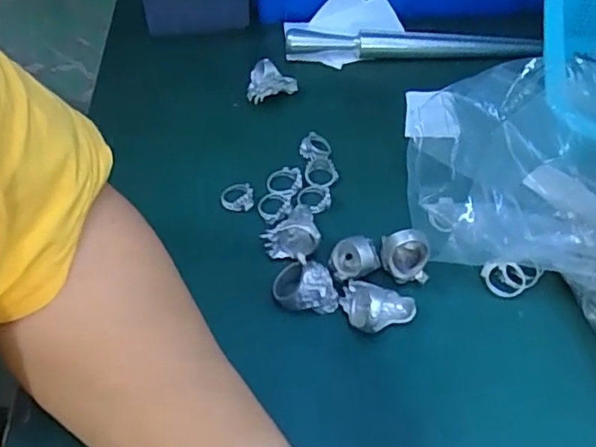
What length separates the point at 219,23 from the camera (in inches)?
19.88

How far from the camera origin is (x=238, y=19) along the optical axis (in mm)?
502

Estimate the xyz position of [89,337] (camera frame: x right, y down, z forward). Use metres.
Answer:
(-0.091, 0.049, 0.264)

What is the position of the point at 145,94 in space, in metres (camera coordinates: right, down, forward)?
(-0.131, -0.111, 0.496)

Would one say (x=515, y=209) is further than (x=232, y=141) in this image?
No

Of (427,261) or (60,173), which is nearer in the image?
(60,173)

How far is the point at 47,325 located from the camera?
26.8 cm

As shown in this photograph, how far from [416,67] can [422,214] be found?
0.556 ft

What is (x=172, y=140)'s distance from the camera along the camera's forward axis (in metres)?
0.46

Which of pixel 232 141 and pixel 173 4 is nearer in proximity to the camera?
pixel 232 141

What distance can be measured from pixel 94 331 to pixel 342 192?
0.645 ft

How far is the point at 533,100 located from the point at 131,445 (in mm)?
282

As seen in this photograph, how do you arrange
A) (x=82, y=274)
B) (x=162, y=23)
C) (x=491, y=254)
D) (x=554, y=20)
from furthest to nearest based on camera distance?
(x=162, y=23) > (x=554, y=20) > (x=491, y=254) > (x=82, y=274)

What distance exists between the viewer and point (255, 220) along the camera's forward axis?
390 mm

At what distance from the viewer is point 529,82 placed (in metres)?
0.36

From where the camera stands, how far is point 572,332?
34.6cm

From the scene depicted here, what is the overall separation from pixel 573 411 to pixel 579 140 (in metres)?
0.15

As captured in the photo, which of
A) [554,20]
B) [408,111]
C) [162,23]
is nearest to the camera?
[554,20]

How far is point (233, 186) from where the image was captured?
15.75 inches

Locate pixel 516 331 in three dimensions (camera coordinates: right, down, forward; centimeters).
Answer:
(12.1, 5.8, 34.7)

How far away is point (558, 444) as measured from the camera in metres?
0.32

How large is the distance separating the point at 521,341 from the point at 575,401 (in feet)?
0.12

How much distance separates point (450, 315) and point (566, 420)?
0.245 feet
